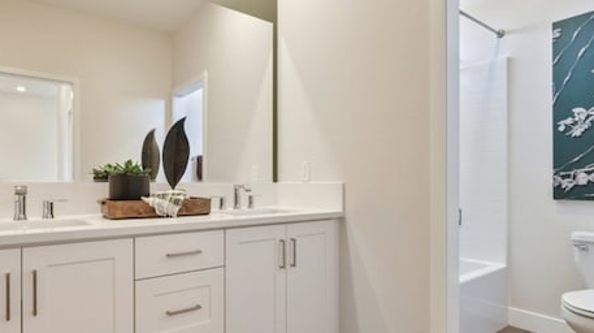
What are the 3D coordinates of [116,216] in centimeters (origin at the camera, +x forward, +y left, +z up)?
(141, 76, -21)

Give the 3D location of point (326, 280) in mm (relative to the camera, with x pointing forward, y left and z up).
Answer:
(1853, -144, -587)

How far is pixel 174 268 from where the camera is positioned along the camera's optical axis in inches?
50.8

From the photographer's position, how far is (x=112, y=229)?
112 centimetres

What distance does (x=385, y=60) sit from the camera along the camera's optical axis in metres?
1.79

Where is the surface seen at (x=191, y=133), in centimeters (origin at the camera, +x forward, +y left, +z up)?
(203, 61, 19)

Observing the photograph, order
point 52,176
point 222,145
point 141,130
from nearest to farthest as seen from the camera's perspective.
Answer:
point 52,176 < point 141,130 < point 222,145

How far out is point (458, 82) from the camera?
1616 mm

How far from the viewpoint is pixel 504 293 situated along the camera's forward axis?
2.71m

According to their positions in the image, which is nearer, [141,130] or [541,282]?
[141,130]

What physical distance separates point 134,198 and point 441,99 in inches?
54.5

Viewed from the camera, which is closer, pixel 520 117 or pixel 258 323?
pixel 258 323

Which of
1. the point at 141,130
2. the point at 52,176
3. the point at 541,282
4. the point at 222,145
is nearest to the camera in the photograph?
the point at 52,176

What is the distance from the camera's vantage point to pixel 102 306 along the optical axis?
109cm

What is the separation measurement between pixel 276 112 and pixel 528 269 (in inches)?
81.0

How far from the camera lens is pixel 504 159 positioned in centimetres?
280

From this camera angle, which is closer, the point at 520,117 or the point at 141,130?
the point at 141,130

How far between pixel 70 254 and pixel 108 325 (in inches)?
10.8

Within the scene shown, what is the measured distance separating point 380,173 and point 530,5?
191 cm

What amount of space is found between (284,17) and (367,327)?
1.85 metres

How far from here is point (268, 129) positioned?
7.61 feet

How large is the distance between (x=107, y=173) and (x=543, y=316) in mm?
2894

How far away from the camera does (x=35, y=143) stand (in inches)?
57.4
